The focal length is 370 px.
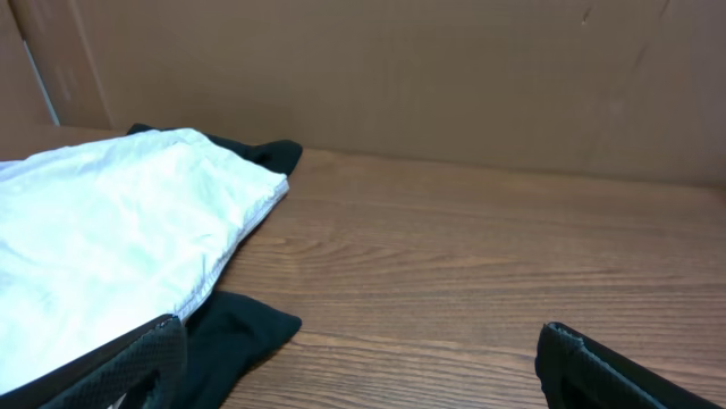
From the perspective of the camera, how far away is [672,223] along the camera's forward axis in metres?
0.513

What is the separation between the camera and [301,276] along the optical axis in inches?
13.91

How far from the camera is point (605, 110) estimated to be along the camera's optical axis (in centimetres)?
56.3

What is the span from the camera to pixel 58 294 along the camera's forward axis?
0.826 ft

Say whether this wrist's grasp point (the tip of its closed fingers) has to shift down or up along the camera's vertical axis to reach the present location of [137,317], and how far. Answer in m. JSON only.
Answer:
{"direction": "down", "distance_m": 0.039}

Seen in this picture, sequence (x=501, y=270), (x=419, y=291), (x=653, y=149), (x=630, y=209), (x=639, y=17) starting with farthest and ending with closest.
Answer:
1. (x=653, y=149)
2. (x=630, y=209)
3. (x=639, y=17)
4. (x=501, y=270)
5. (x=419, y=291)

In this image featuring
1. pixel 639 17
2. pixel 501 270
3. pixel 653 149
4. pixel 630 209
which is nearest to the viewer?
pixel 501 270

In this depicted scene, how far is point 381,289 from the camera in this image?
0.348 metres

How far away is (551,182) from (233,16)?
542 mm

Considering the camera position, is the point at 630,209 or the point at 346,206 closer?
the point at 346,206

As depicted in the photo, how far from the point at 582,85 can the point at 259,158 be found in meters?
0.488

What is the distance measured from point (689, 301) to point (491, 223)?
210 mm

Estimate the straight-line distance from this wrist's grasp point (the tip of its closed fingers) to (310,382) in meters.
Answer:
0.193

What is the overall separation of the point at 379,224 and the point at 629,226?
1.135 ft

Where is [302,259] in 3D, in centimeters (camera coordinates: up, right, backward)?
(-5.5, -6.3, -37.5)

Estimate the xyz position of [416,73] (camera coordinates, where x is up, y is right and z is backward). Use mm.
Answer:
(195, 77, -542)

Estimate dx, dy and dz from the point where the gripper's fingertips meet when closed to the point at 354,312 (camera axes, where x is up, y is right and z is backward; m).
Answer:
(-0.059, -0.008, -0.225)

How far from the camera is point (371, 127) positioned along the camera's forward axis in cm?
59.6

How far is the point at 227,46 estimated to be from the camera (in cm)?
53.4

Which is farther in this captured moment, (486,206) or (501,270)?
(486,206)

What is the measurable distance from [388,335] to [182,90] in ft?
1.648

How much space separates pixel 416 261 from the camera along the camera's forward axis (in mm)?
389

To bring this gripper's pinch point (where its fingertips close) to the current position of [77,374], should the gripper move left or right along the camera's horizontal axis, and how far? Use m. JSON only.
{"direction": "left", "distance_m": 0.048}

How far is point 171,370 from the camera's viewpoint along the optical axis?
0.089 m

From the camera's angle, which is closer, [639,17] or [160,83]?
[639,17]

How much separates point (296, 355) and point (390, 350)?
0.073 m

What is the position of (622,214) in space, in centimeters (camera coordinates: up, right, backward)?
(-1.2, 37.0, -52.3)
